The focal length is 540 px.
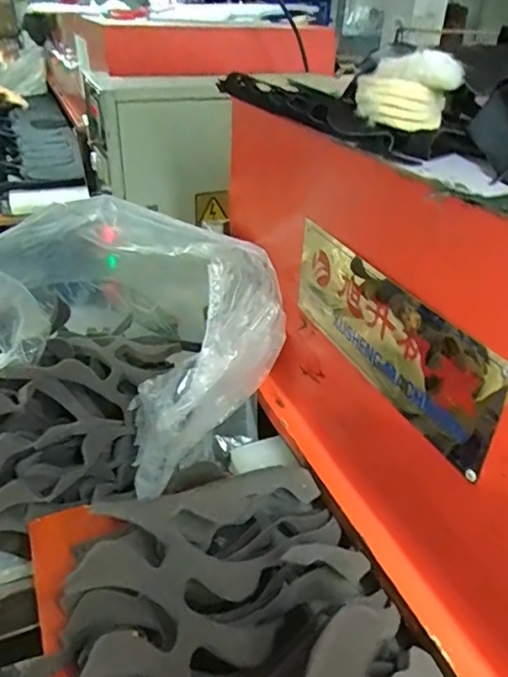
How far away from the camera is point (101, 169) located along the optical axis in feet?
3.512

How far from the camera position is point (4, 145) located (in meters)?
1.651

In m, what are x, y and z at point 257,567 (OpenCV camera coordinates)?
(0.003, 0.204, 0.480)

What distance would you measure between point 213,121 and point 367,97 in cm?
65.3

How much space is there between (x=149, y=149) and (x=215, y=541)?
2.590 ft

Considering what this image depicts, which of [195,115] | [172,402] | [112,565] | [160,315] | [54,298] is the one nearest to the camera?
[112,565]

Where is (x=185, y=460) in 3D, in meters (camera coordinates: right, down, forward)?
(-0.084, 0.150, 0.660)

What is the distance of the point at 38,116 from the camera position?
6.025 feet

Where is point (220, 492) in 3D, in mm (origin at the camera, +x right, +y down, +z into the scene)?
(-32, 147, 513)

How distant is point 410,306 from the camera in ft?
1.331

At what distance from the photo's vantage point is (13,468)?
0.602 meters

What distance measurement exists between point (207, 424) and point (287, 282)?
0.642ft

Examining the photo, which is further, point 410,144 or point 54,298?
point 54,298

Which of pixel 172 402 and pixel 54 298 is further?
pixel 54 298

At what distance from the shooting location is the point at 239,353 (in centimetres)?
55.6

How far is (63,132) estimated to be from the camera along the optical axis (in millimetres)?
1519

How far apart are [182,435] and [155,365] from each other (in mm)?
168

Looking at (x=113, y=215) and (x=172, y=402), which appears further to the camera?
(x=113, y=215)

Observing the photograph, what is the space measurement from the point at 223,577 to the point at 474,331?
0.292m

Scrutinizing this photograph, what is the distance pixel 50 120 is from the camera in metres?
1.909

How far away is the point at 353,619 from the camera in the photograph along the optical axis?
0.351 metres

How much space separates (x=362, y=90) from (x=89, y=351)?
0.467m

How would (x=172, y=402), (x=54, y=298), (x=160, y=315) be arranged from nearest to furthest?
1. (x=172, y=402)
2. (x=54, y=298)
3. (x=160, y=315)
